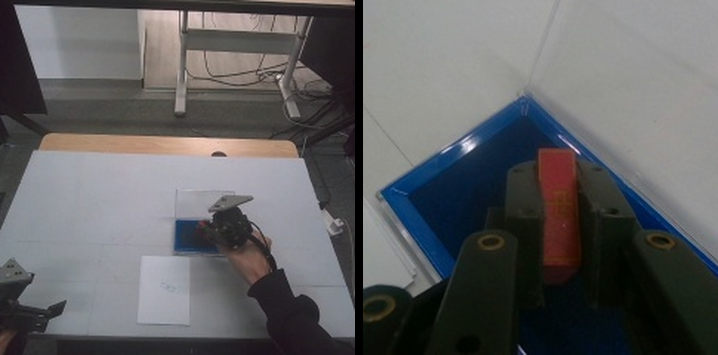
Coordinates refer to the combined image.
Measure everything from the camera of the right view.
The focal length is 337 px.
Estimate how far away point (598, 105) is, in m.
0.185
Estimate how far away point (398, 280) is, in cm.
14.0
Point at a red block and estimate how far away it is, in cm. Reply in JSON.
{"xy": [559, 216], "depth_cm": 9.1}
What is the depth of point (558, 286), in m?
0.124
